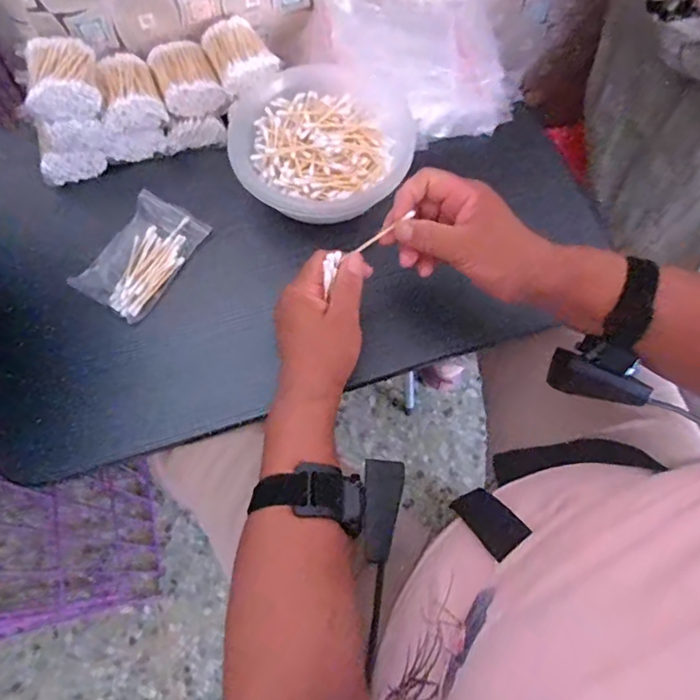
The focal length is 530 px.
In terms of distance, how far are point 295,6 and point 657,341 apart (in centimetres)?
47.8

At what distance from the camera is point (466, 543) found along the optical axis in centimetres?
37.4

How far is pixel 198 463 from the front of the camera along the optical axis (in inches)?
18.27

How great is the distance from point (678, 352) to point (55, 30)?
0.590 m

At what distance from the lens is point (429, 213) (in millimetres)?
431

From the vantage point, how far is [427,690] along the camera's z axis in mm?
323

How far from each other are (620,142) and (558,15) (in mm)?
192

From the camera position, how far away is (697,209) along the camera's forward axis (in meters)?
0.644

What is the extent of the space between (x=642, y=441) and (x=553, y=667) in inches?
12.49

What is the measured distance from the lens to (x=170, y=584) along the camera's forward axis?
837 mm

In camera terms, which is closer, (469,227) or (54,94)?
(469,227)

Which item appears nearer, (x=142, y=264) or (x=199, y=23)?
(x=142, y=264)

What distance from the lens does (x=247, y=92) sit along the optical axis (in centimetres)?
52.7

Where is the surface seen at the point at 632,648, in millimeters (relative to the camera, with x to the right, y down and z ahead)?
(99, 105, 187)

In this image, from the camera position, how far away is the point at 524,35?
726mm

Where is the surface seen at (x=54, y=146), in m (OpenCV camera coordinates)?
(-0.279, -0.191, 0.502)

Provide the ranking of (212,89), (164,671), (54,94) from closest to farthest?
(54,94)
(212,89)
(164,671)

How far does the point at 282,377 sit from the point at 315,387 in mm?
27

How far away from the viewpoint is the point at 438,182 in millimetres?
403

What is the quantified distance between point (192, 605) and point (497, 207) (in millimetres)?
754

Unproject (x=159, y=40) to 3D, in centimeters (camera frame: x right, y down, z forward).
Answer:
(-19.0, -30.9, 53.1)

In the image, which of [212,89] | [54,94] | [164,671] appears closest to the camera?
[54,94]

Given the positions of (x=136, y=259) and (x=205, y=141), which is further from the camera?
(x=205, y=141)
